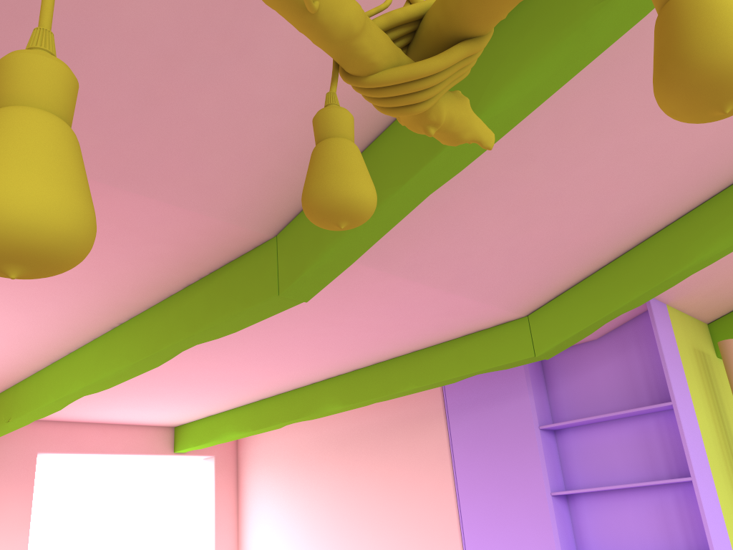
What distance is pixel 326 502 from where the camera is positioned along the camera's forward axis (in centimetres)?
612

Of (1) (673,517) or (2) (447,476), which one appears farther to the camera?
(2) (447,476)

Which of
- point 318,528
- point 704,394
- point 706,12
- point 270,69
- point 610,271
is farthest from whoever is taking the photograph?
point 318,528

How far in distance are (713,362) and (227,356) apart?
373 centimetres

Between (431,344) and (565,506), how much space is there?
5.14ft

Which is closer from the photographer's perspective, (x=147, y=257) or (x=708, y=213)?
(x=147, y=257)

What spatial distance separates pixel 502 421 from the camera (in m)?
4.92

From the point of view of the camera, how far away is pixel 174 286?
10.2ft

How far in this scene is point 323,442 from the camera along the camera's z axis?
6.31 meters

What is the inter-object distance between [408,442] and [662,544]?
6.96ft

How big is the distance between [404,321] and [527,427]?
153 cm

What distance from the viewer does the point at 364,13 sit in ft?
2.83

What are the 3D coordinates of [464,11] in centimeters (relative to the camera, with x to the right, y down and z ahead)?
(14, -38, 90)

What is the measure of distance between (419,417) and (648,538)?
1989 millimetres

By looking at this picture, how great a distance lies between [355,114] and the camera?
7.33 feet

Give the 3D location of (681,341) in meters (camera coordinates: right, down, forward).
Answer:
(2.27, 0.43, 4.56)

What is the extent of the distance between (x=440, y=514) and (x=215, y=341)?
8.06 ft

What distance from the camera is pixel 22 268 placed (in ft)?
1.43

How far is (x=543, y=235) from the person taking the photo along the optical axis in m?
3.29

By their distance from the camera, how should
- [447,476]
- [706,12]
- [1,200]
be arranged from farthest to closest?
[447,476]
[706,12]
[1,200]

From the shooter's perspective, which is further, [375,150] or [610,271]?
[610,271]

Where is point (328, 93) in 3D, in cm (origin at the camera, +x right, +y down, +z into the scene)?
(-5, -27, 91)

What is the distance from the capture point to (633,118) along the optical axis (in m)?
2.68
